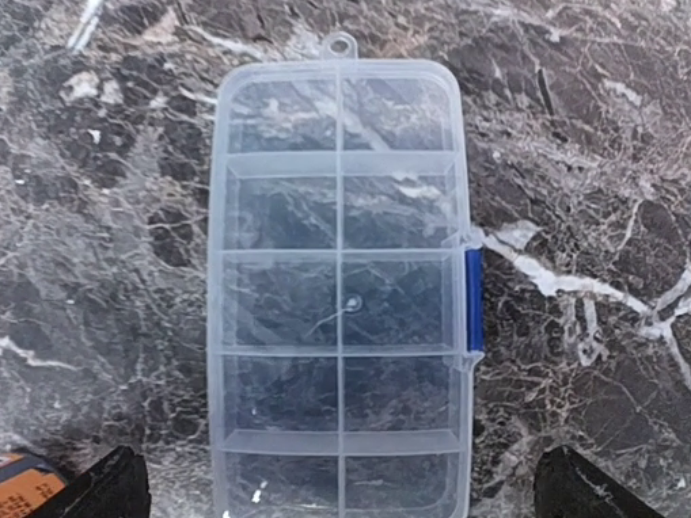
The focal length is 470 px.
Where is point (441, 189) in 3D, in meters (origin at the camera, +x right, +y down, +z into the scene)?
(0.028, -0.020, 0.133)

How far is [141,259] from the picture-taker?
13.4cm

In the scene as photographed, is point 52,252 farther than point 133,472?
Yes

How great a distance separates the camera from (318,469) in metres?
0.126

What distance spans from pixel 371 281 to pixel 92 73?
12.3 centimetres

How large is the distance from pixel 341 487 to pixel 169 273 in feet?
0.268

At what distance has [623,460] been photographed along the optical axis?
12.3 centimetres

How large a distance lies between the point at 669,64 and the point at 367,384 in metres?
0.159

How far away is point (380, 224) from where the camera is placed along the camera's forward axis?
5.23 inches

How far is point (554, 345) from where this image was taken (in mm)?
128

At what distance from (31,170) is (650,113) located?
0.221m

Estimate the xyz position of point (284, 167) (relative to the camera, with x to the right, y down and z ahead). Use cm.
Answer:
(-1.8, -2.7, 13.5)

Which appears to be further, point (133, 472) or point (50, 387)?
point (50, 387)

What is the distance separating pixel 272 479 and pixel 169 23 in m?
0.155

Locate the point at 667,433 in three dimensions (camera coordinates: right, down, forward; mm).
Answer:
(108, 59, 123)

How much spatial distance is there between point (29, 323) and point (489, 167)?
0.523ft

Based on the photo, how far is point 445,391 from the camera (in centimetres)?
12.8

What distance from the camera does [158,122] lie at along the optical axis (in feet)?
0.454

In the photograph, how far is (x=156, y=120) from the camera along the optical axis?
0.139 metres

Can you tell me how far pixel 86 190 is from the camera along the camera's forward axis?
0.137m

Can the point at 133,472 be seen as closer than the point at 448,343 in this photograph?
Yes
